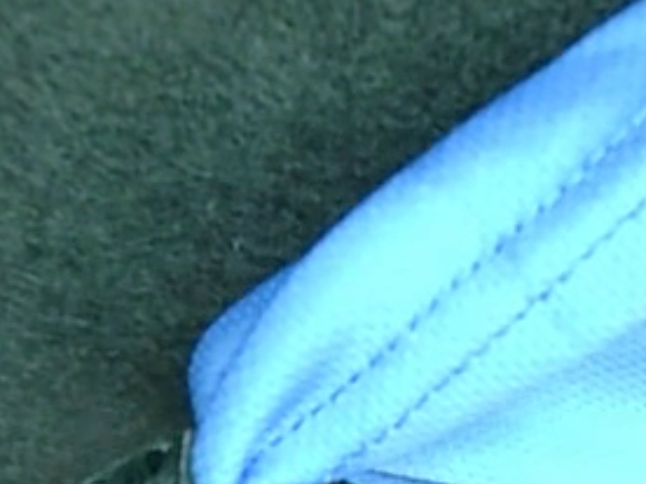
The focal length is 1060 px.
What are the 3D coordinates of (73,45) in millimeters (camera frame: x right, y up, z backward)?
(-32, 25, -139)

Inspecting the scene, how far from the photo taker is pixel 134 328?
0.15 metres

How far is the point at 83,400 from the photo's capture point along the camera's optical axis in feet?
0.51

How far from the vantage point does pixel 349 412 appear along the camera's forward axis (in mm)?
128

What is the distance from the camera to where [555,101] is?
129 millimetres

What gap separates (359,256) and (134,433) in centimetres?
5.1

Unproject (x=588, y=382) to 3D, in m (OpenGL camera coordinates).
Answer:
(0.036, -0.019, -0.143)

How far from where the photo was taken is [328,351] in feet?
0.42

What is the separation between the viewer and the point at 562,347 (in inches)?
5.04

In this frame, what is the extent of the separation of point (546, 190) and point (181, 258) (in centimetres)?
5.1

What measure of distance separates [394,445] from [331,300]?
0.065 ft

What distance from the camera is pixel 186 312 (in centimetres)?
15.0

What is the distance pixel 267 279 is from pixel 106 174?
0.03 m

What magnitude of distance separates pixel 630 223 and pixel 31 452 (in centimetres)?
9.2

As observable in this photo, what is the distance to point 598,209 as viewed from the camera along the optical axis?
0.13m

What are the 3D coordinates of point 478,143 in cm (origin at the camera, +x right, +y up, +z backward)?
(1.9, 1.2, -12.8)

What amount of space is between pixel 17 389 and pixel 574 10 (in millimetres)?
93

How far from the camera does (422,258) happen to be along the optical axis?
128 millimetres
